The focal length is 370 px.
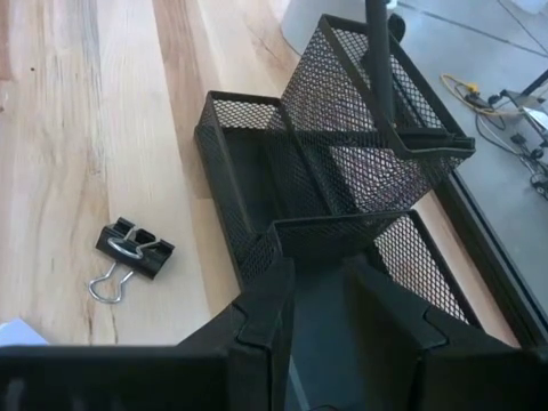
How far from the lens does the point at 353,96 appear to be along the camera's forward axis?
192mm

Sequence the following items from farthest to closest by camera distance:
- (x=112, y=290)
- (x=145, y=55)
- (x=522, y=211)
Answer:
(x=522, y=211)
(x=145, y=55)
(x=112, y=290)

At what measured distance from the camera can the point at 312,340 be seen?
0.202 meters

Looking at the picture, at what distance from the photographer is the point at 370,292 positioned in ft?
0.266

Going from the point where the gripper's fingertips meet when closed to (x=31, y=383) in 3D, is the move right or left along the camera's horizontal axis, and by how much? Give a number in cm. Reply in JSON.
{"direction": "left", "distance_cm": 3.8}

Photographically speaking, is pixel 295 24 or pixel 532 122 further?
pixel 532 122

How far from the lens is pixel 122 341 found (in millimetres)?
169

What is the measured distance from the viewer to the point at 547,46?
12.386 feet

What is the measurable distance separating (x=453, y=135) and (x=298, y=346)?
5.41 inches

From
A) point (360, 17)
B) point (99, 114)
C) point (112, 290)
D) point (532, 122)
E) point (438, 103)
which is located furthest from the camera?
point (532, 122)

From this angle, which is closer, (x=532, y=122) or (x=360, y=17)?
(x=360, y=17)

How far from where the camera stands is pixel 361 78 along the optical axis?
18.6cm

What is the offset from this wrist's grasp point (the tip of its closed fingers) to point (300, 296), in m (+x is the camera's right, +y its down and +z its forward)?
(0.002, 0.034, 0.106)

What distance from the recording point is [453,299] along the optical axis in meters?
0.201

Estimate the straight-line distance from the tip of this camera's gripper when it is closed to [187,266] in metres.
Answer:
0.111

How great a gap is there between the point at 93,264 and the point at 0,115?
103 millimetres

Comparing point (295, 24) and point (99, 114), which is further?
point (295, 24)

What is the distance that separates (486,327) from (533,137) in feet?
9.585

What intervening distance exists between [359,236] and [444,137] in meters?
0.075

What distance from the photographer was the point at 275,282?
0.087 m

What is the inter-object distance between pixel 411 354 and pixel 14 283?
6.78 inches

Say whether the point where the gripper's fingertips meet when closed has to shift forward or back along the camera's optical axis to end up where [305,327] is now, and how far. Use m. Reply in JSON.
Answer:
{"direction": "forward", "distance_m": 0.096}

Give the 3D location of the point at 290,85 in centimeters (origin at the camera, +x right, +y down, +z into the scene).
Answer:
(1.1, -7.8, 24.0)

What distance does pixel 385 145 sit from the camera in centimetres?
17.4

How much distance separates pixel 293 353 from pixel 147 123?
169mm

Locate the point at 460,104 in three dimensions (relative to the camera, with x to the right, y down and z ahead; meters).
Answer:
(1.300, -0.702, 2.540)

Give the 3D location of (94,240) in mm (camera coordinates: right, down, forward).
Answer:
(-91, 18, 189)
